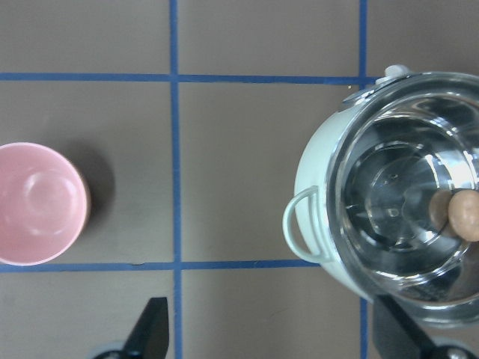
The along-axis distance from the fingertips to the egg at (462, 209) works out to 23 cm.
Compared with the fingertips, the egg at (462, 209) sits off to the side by 24 cm right.
